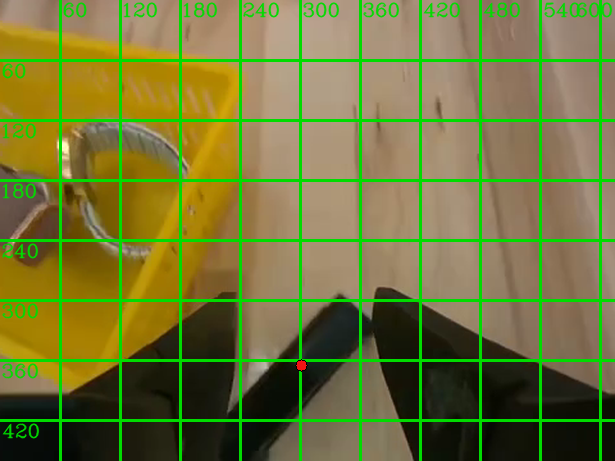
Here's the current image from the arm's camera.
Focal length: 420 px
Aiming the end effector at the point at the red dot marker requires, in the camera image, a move down.
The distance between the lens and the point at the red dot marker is 15 cm.
